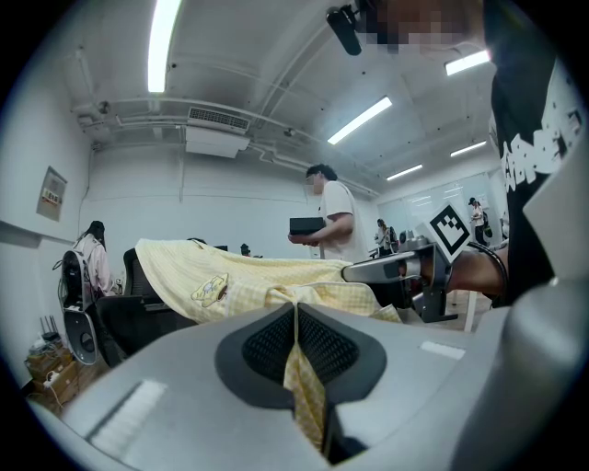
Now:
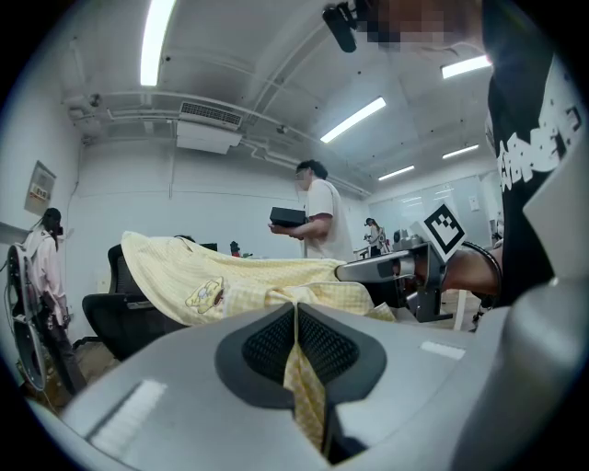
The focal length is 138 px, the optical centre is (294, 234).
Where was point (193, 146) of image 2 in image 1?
[202, 151]
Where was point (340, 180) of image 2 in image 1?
[348, 181]
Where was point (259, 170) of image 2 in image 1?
[268, 173]
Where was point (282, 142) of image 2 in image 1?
[289, 144]
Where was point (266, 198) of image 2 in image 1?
[275, 200]
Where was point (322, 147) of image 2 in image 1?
[329, 149]
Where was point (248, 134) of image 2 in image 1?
[255, 138]
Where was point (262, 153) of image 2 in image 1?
[270, 156]
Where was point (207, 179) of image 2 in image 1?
[217, 183]
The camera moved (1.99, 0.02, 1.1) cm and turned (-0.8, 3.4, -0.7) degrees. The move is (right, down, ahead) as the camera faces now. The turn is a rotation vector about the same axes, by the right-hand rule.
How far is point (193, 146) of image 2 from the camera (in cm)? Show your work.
Same point in image 1: (202, 151)
Lens distortion: too large to triangulate
Estimated depth ≈ 173.6 cm
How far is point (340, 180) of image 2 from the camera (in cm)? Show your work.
Same point in image 1: (348, 181)
Lens distortion: small
With the camera's turn undone = (348, 181) rotated by (0.8, -3.4, 0.7) degrees = (340, 181)
Disparity in y = 181 - 180 = 1 px, too small to triangulate
Estimated depth ≈ 370.1 cm
